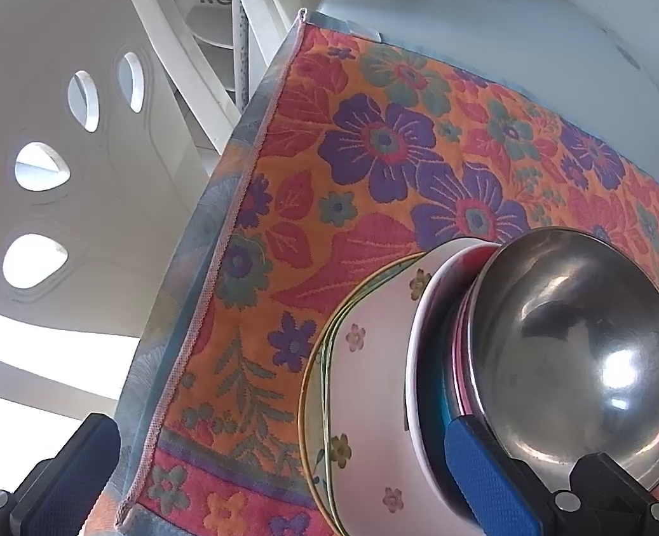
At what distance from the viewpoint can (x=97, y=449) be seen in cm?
8.4

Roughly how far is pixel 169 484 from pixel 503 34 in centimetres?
68.2

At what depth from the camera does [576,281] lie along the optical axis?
15.5 cm

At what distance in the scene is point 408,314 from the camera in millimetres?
209

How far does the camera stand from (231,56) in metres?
1.050

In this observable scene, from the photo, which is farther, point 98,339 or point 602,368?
point 98,339

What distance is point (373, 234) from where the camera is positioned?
0.269 metres

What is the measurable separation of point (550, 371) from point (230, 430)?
0.555 feet

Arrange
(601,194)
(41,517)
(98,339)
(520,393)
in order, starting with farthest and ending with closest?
(601,194), (98,339), (520,393), (41,517)

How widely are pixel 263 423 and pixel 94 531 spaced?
0.131m

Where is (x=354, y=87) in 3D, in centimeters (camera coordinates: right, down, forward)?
(2.7, -16.4, 32.8)

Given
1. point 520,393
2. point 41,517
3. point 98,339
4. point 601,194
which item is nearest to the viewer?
point 41,517

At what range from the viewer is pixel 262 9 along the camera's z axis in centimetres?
41.8

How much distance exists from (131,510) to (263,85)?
0.350m

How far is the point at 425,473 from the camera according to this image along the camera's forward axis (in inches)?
4.69

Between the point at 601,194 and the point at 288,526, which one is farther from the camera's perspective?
the point at 601,194

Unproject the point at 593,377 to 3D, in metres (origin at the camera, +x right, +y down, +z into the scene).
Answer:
(0.126, 0.046, 0.147)

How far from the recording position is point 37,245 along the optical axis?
20.7 cm

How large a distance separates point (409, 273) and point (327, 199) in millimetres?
92

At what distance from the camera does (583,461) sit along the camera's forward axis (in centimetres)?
9.2

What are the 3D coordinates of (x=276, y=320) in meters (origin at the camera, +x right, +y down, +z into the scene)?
(-0.032, 0.031, 0.230)

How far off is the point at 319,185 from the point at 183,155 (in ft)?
0.573

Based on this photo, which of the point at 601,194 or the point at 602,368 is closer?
the point at 602,368
